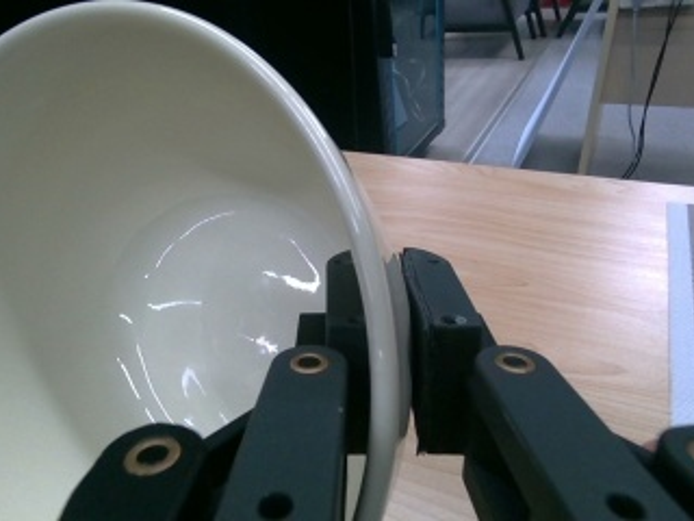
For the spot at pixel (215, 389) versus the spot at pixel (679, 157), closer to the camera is the spot at pixel (215, 389).
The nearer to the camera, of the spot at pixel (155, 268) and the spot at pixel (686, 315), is the spot at pixel (155, 268).
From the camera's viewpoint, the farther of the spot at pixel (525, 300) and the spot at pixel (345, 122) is the spot at pixel (345, 122).
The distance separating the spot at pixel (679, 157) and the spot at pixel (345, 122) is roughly 131.0 centimetres.
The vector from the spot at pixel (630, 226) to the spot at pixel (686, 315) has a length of 10.8 centimetres.
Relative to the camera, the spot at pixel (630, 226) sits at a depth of 39.3 centimetres.
